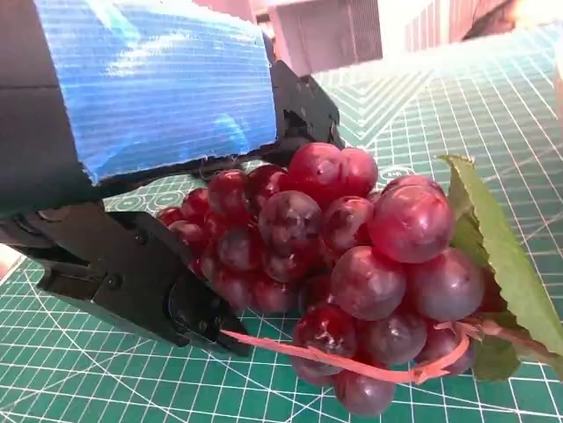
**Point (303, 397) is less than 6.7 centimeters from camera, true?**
no

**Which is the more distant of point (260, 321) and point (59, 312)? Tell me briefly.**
Point (59, 312) is the more distant one.

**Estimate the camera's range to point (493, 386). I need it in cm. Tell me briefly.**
Somewhere near 9.6 centimeters.

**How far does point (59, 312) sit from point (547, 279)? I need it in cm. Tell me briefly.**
21.0 centimeters

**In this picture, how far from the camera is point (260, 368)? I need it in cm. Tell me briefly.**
Somewhere near 11.9 centimeters.

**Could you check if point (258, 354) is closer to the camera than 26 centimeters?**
yes

